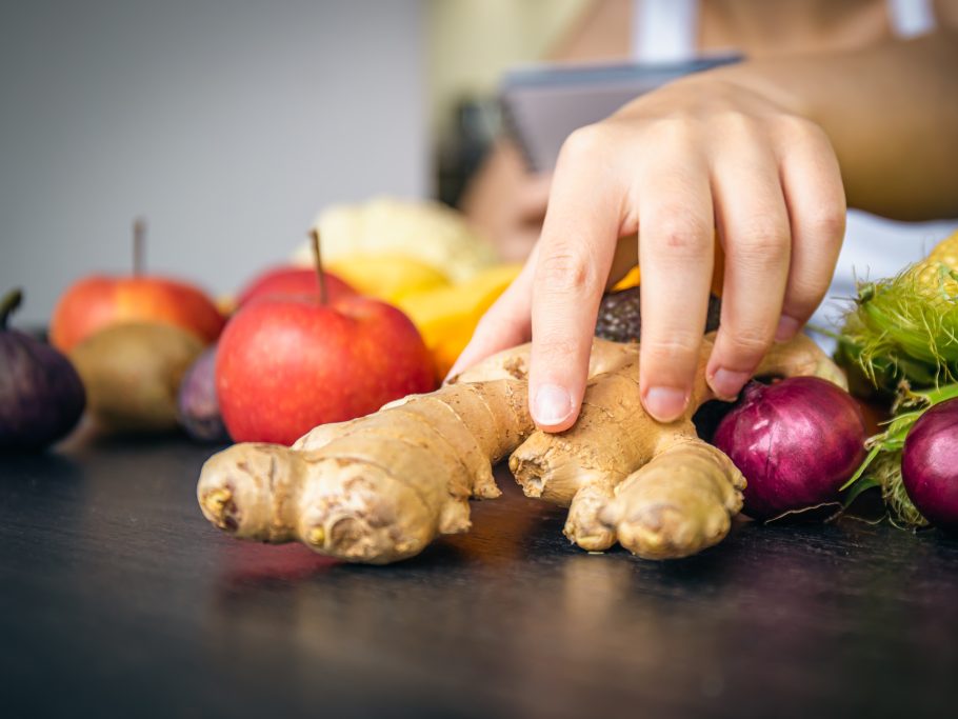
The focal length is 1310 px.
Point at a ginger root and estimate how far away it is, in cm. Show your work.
Location: (456, 459)
Edge pixels: (197, 492), (844, 384)
Size in pixels = sqrt((844 - 197)^2 + (492 - 384)^2) = 656 px
Actual size: about 16.6 cm
Distance = focal length * actual size / size in pixels = 1310 * 16.6 / 656 = 33.1 cm
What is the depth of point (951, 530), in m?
0.37
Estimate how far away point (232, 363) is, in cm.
46.7
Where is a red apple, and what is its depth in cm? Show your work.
Location: (314, 365)
Edge pixels: (217, 385), (421, 344)
Size in pixels = sqrt((421 - 217)^2 + (385 - 344)^2) = 208 px
Actual size: about 7.3 cm
Distance = focal length * actual size / size in pixels = 1310 * 7.3 / 208 = 46.0 cm
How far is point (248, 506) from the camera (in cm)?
31.8
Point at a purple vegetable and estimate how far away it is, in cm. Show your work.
Location: (793, 443)
Edge pixels: (743, 474), (856, 404)
Size in pixels = sqrt((856 - 743)^2 + (474 - 404)^2) = 133 px
Actual size: about 3.8 cm
Distance = focal length * actual size / size in pixels = 1310 * 3.8 / 133 = 37.4 cm
